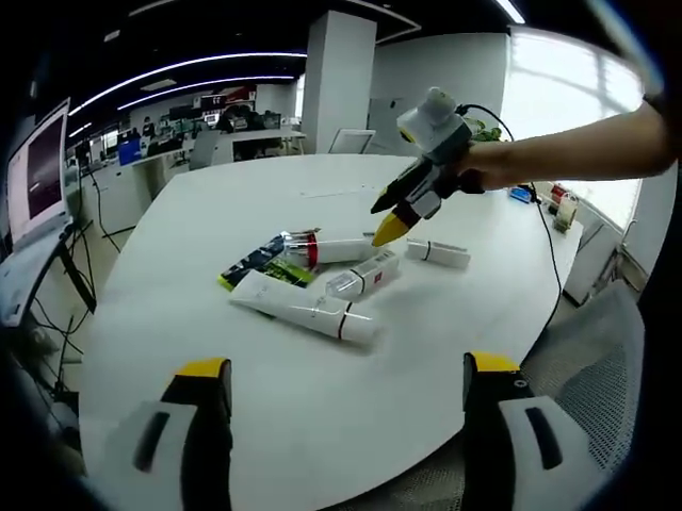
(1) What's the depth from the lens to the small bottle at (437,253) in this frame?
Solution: approximately 0.368 m
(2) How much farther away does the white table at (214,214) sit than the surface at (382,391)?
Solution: approximately 0.279 m
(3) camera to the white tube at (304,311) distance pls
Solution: approximately 0.242 m
